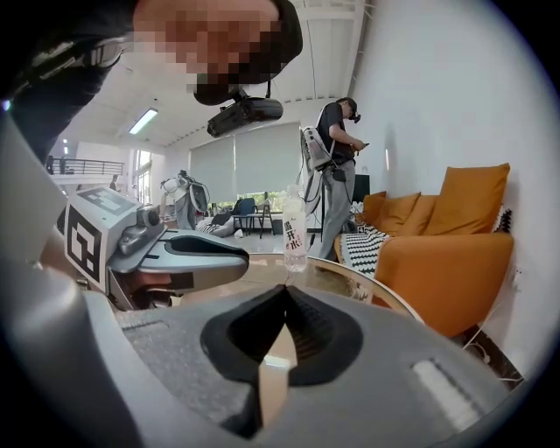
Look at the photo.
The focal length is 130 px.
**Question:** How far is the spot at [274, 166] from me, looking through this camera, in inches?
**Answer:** 118.5 inches

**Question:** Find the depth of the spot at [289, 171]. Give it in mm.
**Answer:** 2948 millimetres

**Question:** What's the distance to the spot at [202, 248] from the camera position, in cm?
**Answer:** 15.5 centimetres

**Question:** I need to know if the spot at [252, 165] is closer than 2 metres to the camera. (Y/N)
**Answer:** N

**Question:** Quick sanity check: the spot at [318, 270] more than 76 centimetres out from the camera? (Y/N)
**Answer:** N

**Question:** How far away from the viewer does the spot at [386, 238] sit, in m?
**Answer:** 0.748 metres

